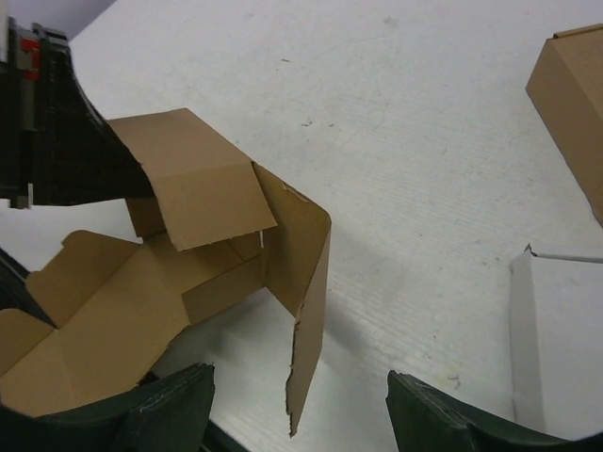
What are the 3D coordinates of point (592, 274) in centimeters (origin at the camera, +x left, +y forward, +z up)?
(-17.0, 21.3, -2.9)

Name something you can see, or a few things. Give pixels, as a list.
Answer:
- paper box [206, 245]

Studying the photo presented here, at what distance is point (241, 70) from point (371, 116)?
0.172 meters

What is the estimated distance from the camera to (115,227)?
14.00 inches

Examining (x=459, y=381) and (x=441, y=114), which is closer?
(x=459, y=381)

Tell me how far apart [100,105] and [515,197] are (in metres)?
0.466

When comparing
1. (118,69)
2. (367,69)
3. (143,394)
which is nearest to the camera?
(143,394)

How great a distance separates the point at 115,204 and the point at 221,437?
24.5 centimetres

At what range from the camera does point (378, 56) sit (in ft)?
1.249

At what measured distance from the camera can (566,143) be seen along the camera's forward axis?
275 millimetres

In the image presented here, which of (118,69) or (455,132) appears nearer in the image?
(455,132)

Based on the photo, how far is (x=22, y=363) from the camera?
297 mm

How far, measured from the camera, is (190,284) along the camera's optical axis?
23.9cm

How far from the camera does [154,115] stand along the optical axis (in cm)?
24.6

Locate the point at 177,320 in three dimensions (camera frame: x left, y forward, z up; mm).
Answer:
(79, 239, -62)

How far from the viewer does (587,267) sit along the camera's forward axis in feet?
0.707

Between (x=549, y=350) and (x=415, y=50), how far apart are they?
0.982ft

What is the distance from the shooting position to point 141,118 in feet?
0.789
